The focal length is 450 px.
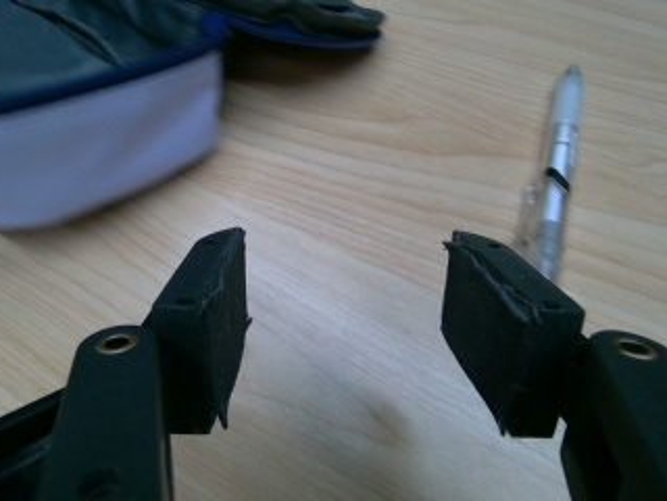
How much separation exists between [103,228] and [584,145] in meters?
0.198

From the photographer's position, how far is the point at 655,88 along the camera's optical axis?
0.230 m

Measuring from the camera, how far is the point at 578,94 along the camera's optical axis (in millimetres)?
207

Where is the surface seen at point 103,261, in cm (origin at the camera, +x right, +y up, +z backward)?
(-7.7, -0.4, -14.8)

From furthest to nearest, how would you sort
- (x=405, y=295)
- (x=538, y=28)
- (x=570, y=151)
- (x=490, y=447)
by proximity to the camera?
(x=538, y=28), (x=570, y=151), (x=405, y=295), (x=490, y=447)

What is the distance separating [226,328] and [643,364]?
0.065 m

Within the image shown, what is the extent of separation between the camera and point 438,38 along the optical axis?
0.246m

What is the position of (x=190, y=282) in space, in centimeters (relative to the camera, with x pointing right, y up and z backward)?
(-2.5, -0.6, -7.7)

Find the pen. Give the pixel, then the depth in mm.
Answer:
(557, 165), 178 mm

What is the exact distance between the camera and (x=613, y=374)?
0.064 metres

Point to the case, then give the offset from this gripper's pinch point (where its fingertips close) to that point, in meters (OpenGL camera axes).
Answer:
(46, 134), offset (-0.089, 0.041, -0.018)

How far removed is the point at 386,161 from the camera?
186mm

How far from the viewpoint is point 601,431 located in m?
0.066

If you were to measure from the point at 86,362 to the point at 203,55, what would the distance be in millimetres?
130

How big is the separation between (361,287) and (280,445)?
0.055m

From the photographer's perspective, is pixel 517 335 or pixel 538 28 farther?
pixel 538 28

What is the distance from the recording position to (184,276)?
0.262ft

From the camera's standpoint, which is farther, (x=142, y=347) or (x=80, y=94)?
(x=80, y=94)

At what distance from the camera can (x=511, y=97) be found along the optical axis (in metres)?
0.218
